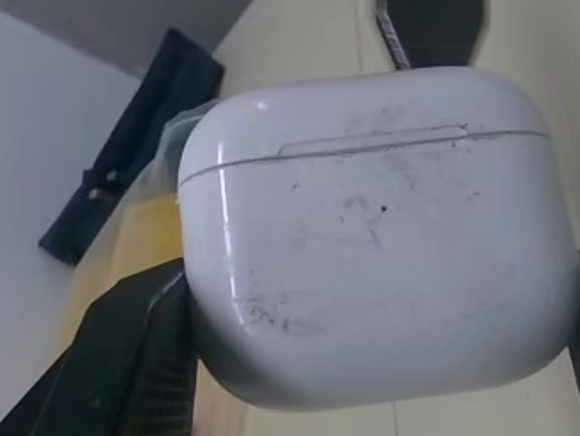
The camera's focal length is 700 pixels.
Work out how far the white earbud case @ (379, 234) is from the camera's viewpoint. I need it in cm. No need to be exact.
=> 9 cm
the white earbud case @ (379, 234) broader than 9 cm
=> No
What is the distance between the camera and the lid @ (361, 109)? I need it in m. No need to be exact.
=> 0.09 m
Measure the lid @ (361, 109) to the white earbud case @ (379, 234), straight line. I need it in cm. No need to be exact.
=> 2 cm
